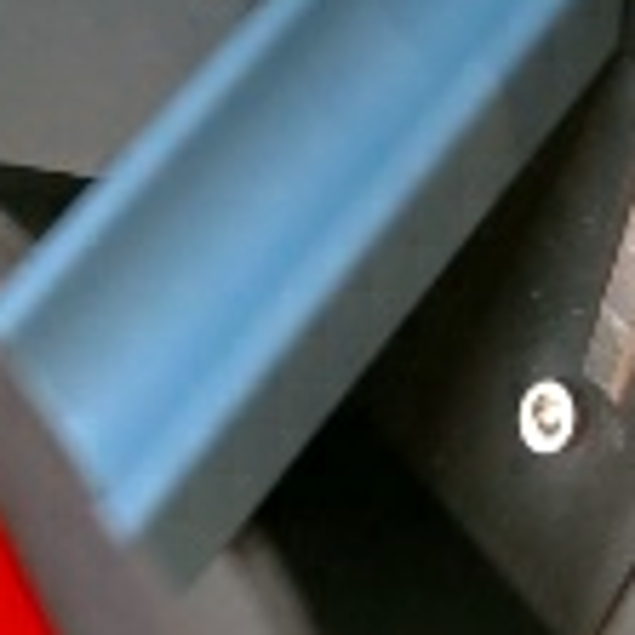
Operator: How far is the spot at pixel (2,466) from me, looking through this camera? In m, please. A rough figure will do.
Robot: 0.26 m
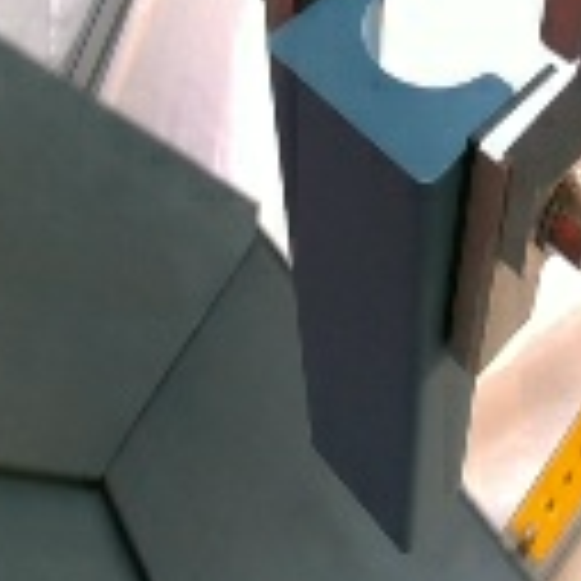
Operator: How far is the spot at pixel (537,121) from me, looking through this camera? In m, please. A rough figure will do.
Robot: 0.11 m
